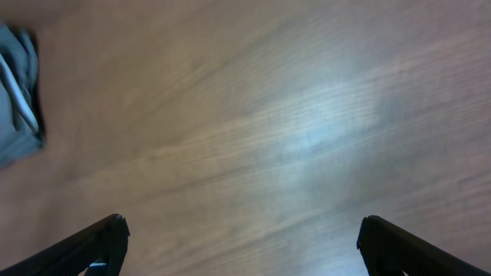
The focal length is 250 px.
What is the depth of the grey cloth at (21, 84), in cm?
56.5
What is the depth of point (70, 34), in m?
0.548
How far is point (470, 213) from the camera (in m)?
0.290
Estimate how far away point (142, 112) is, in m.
0.466
